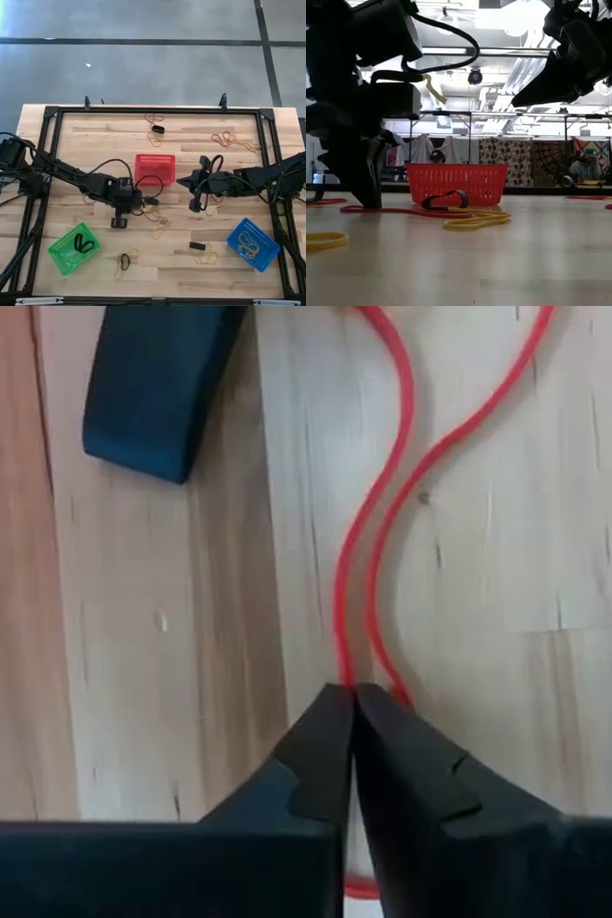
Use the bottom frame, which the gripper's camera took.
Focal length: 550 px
What's the distance to pixel (347,400) from the camera position?
Answer: Roughly 0.101m.
How far does the camera sit from pixel (578,563)?
Answer: Somewhere near 0.101m.
Work out how far pixel (274,495) is from the camera's viewpoint.
Answer: Somewhere near 0.102m.
